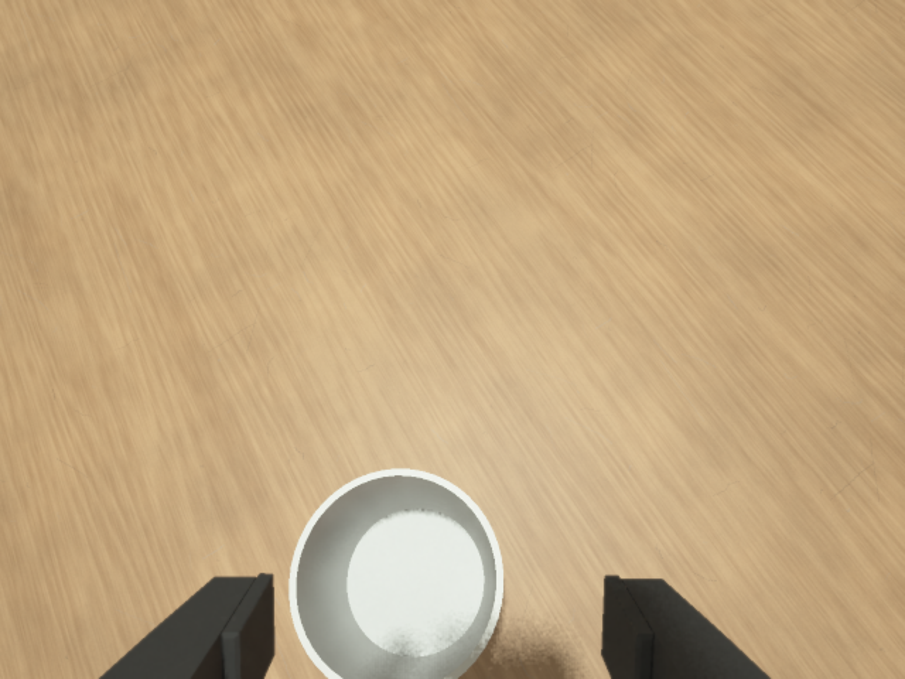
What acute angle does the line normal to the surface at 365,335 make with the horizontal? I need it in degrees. 90
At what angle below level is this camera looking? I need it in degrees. 67
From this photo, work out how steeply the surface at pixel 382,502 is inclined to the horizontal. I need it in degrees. 84
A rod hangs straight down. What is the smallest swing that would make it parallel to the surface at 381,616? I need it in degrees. 90
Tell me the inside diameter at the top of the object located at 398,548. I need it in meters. 0.068
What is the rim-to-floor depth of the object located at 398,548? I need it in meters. 0.058
